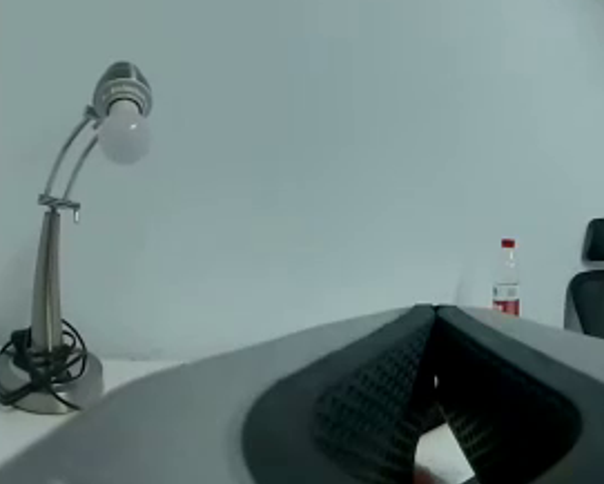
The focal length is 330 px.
### From the camera's point of view, is pixel (391, 70) more than 440 millimeters away?
(1) Yes (2) No
1

### Pixel (520, 262): less than 500 millimeters from camera?
(1) No (2) Yes
1

### distance from camera to pixel (435, 79)?
(1) 1144 millimeters (2) 727 millimeters (3) 2838 millimeters (4) 1802 millimeters
2

### Where along the depth axis is pixel (602, 195), counting from the camera?
(1) 1920 millimeters (2) 1012 millimeters
2

### please estimate depth for pixel (179, 170)
(1) 613 millimeters (2) 354 millimeters
1

### Tell me the distance from the camera to pixel (380, 233).
(1) 729 millimeters (2) 2770 millimeters (3) 1421 millimeters (4) 5399 millimeters
1

